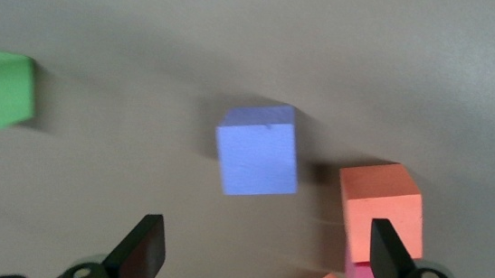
**Question:** Which side of the purple block at (x=258, y=150) is the green cube at (x=11, y=90) on in the image, left or right?
(a) left
(b) right
**Answer:** a

**Question:** In the image, going from the purple block at (x=258, y=150) to the green cube at (x=11, y=90), is the direction up or down?
(a) up
(b) down
**Answer:** a

